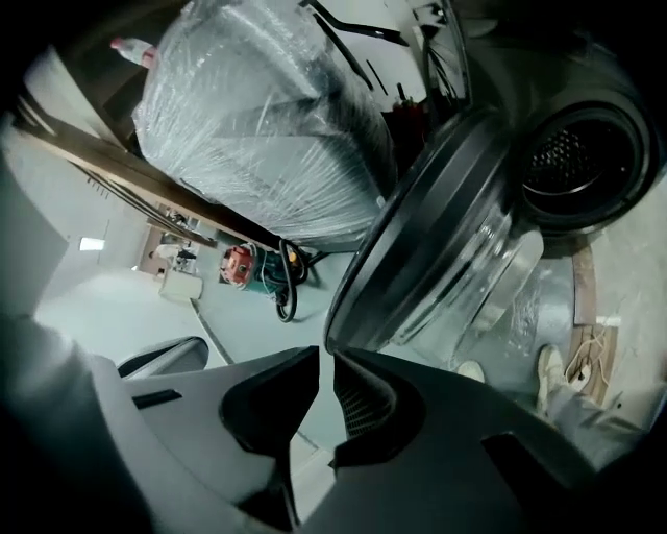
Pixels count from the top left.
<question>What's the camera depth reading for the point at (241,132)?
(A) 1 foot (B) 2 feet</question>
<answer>A</answer>
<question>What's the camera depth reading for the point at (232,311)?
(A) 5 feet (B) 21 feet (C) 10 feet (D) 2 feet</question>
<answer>A</answer>
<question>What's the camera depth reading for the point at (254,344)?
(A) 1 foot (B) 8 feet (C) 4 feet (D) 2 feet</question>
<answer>C</answer>
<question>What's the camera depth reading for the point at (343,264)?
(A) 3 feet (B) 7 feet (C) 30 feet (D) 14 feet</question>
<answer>A</answer>
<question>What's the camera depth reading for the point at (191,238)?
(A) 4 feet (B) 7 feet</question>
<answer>B</answer>
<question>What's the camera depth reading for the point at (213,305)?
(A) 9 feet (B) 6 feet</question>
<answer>B</answer>
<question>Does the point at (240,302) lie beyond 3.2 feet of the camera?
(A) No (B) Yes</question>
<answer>B</answer>
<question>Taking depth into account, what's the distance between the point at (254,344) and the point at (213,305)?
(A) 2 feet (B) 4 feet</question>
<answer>B</answer>
